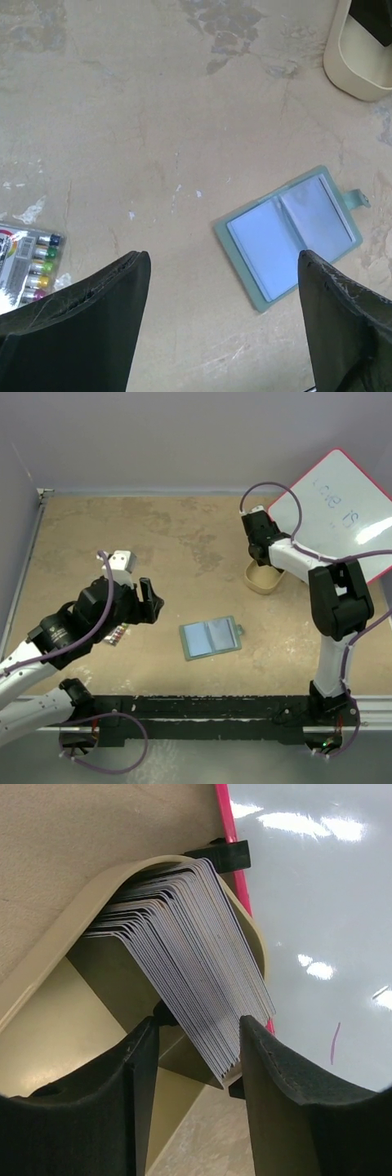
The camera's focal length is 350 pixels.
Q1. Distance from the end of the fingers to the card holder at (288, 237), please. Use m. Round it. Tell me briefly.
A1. 0.24 m, roughly.

